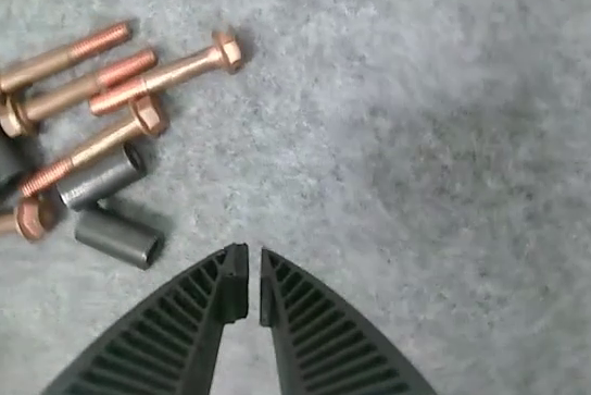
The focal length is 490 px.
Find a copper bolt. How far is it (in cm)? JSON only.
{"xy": [224, 54], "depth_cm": 21.2}
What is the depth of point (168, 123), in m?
0.221
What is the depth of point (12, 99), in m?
0.220
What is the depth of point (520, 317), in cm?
20.3
